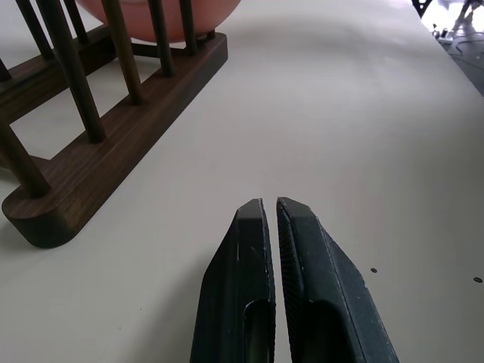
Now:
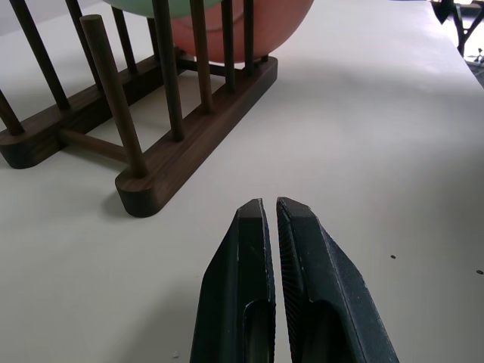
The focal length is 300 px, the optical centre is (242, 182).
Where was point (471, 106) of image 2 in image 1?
[442, 76]
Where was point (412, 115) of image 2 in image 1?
[381, 90]
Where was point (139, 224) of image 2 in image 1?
[46, 257]
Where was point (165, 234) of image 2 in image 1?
[77, 271]
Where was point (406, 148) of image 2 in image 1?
[378, 129]
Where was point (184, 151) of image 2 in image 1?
[105, 155]
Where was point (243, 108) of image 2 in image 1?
[185, 95]
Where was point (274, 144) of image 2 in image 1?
[223, 135]
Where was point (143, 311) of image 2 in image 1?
out of view
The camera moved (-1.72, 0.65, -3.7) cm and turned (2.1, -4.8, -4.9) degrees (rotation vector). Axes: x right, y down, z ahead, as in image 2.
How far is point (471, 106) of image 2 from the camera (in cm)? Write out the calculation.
Same point in image 1: (442, 76)
Lens distortion: too large to triangulate
Depth ~ 25.6 cm
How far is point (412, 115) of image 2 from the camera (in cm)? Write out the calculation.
Same point in image 1: (381, 90)
Lens distortion: small
Without the rotation = (381, 90) rotated by (-2.1, 4.8, 4.9) degrees = (419, 112)
Parallax in x = 419 - 412 = 7 px, too small to triangulate
Depth ~ 24.4 cm
